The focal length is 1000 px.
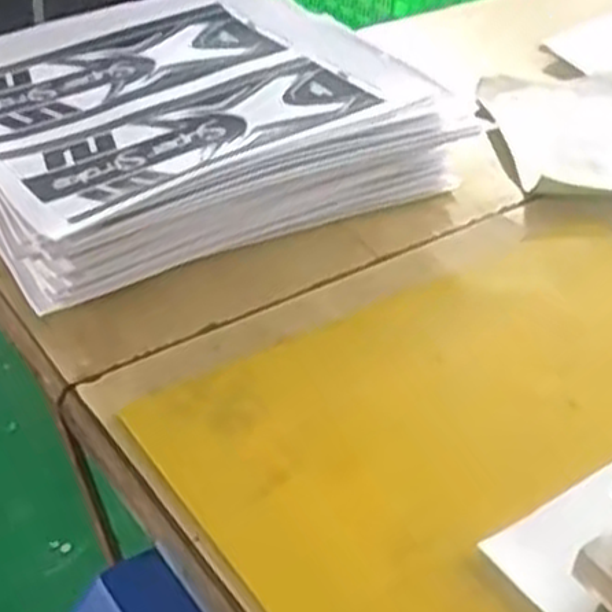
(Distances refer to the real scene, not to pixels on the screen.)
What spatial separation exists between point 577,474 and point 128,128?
35.7 cm

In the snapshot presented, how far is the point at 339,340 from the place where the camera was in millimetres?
593

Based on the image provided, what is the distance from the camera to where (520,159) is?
0.81 metres

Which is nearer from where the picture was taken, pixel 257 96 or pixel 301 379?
pixel 301 379

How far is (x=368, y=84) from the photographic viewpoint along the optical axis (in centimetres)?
75.2

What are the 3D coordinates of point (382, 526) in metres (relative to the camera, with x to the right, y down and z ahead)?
(0.037, 0.109, 0.503)

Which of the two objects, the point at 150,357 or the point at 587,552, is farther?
the point at 150,357

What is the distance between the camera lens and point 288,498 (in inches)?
20.10

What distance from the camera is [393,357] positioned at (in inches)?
23.26

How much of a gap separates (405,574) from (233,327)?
0.650ft

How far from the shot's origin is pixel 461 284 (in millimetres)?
681

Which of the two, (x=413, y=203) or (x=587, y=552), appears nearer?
(x=587, y=552)

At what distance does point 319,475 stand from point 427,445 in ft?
0.21

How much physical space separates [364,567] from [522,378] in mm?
171

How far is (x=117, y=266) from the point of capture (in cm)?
60.3

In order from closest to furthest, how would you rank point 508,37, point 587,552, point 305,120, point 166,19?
point 587,552, point 305,120, point 166,19, point 508,37

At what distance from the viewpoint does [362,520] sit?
1.655ft

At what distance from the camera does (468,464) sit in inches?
21.07

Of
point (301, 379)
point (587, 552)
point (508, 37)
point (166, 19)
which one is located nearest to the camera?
point (587, 552)

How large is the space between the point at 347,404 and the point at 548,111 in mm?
422

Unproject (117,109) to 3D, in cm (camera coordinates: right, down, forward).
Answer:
(-13.1, -13.7, 68.5)

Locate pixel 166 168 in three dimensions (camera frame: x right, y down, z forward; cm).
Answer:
(-8.9, -8.9, 63.6)

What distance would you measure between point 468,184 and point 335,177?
0.477 ft
